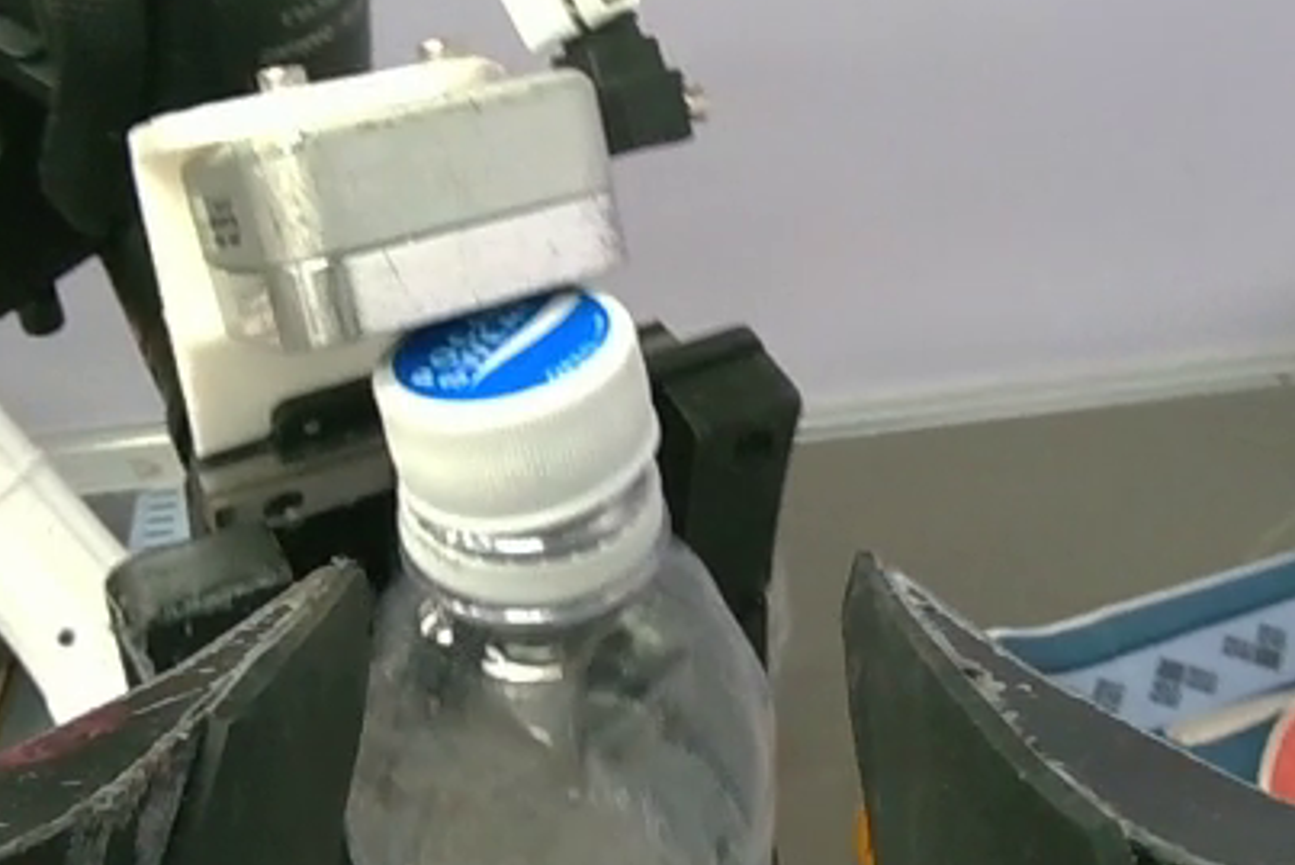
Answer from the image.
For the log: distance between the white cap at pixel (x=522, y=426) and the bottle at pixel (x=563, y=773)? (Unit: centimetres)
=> 5.1
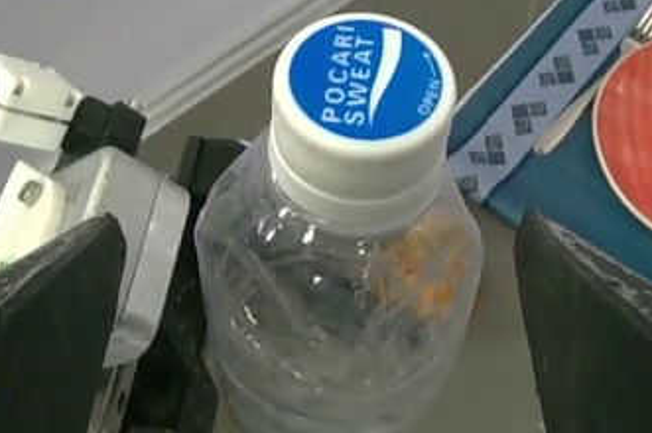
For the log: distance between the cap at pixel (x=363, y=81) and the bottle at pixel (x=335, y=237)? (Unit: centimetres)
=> 3.2
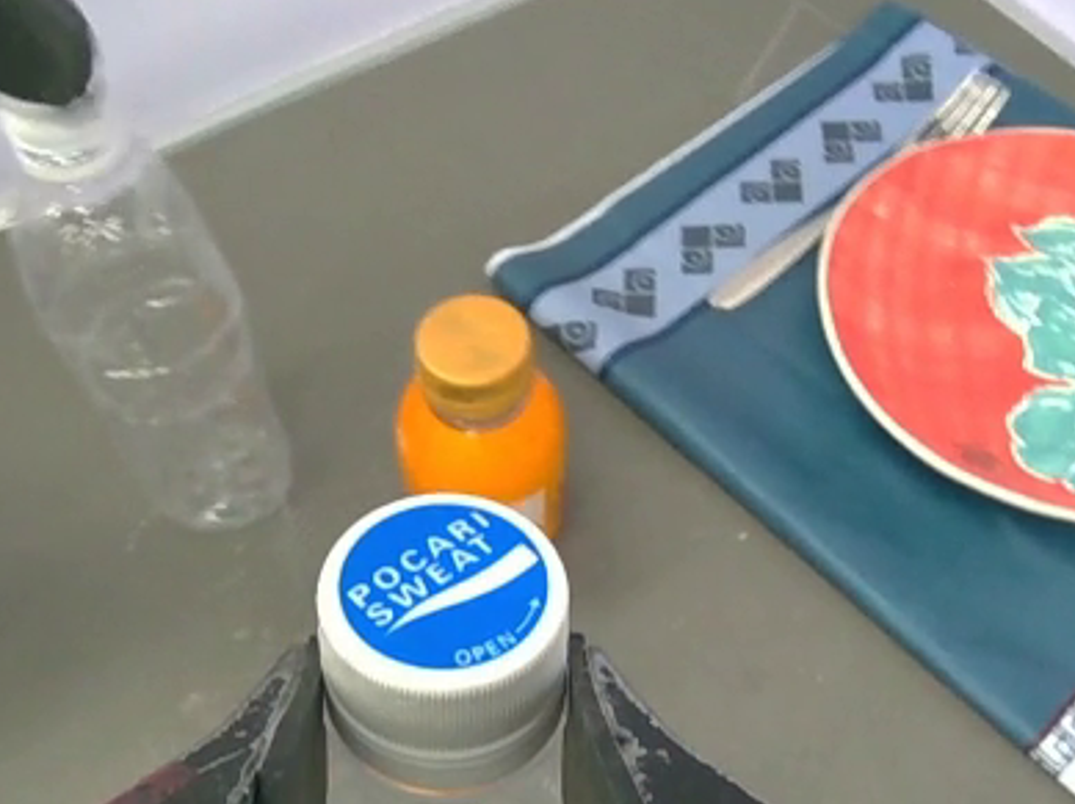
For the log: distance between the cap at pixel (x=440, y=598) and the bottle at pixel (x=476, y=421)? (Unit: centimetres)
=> 24.9
